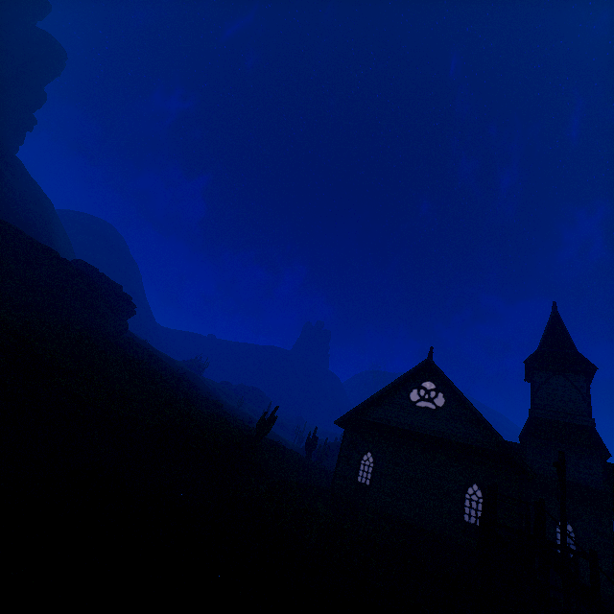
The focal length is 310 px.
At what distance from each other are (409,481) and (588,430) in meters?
12.4

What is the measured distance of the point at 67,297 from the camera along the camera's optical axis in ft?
90.9

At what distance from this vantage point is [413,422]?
19.3m

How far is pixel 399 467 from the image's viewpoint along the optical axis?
18.3 metres

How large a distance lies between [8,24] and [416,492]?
91.4 meters

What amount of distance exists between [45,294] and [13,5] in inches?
2633

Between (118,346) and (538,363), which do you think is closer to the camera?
(538,363)

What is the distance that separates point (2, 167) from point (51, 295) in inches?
1449

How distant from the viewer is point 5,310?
64.5 feet

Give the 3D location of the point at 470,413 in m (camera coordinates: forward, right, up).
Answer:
(17.91, 9.54, -6.24)

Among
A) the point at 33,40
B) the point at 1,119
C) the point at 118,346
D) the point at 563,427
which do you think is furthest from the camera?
the point at 33,40

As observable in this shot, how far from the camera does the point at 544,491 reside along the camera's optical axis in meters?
18.4

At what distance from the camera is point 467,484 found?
16250 millimetres

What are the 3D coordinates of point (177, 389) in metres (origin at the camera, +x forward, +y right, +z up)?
(27.61, -11.60, -7.38)

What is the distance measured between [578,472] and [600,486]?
1040mm

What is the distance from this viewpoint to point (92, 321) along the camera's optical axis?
29.8 metres

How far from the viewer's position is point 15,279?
2278 centimetres

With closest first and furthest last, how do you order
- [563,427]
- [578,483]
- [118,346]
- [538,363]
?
1. [578,483]
2. [563,427]
3. [538,363]
4. [118,346]

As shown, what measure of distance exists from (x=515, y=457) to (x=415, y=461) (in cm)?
513

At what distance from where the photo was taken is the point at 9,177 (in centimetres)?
4638

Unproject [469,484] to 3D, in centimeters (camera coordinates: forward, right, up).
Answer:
(1623, 860, -941)

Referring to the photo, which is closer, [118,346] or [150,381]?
[150,381]

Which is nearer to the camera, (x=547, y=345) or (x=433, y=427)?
(x=433, y=427)
